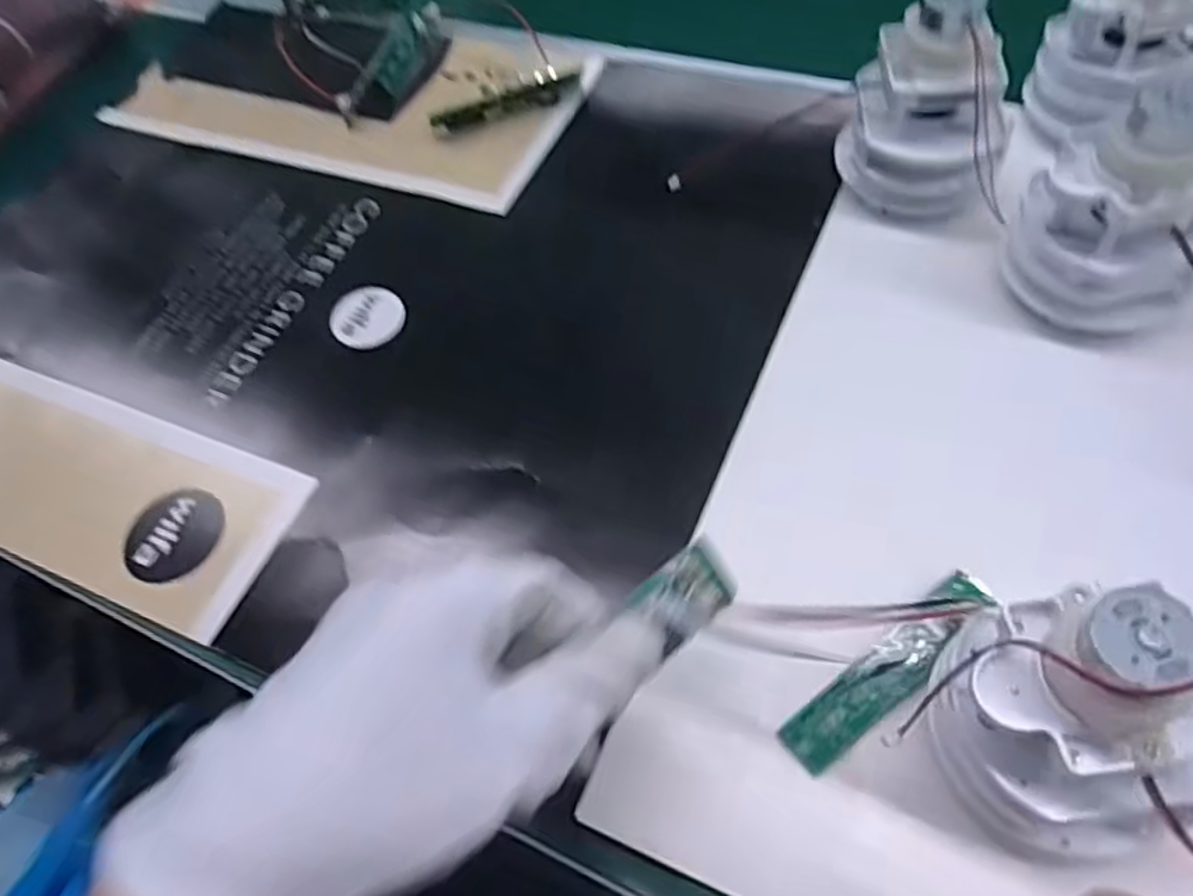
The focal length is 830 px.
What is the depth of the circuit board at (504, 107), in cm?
45.0
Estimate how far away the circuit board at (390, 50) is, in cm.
48.2
